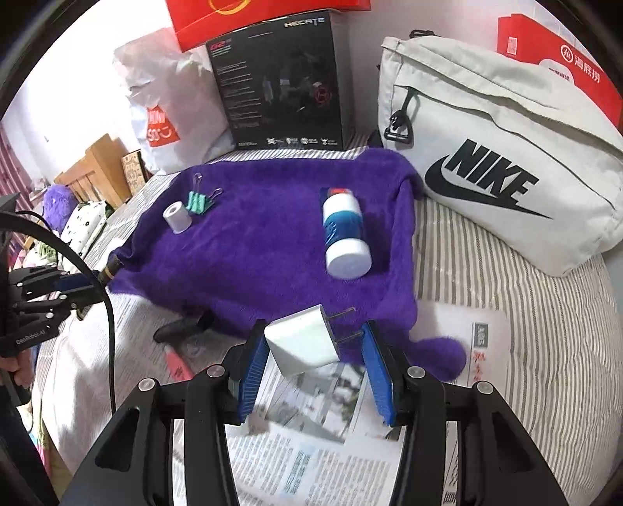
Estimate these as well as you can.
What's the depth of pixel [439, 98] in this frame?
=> Its depth is about 0.175 meters.
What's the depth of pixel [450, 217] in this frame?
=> Its depth is about 0.241 meters.
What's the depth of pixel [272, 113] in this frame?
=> Its depth is about 0.327 meters.
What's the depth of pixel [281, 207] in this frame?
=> Its depth is about 0.275 meters.
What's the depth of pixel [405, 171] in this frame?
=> Its depth is about 0.228 meters.
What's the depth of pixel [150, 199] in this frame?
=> Its depth is about 0.367 meters.
